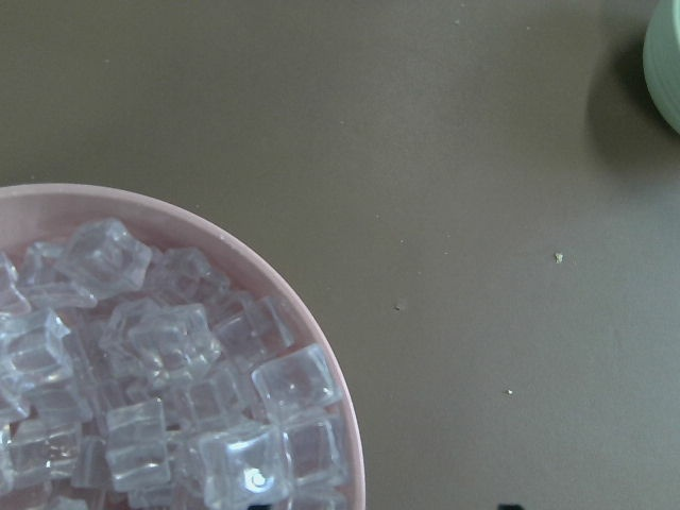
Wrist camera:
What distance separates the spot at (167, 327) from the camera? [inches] 7.1
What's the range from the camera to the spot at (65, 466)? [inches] 7.9
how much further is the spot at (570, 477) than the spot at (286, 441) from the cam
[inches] 4.0
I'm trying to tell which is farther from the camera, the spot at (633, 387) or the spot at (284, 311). spot at (633, 387)
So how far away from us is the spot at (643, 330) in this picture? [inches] 11.3
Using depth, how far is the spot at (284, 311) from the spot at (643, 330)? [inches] 9.0
